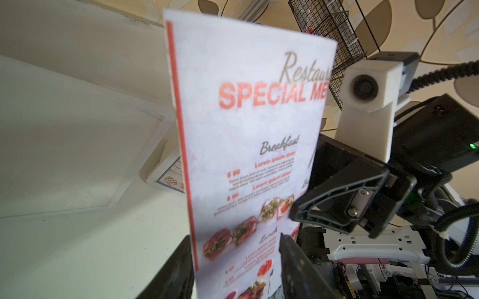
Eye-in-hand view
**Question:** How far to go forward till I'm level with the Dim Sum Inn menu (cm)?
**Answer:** 0.6cm.

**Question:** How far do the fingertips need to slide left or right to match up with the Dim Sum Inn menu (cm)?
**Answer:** Right 0.4cm.

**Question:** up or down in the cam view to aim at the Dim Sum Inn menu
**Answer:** Up.

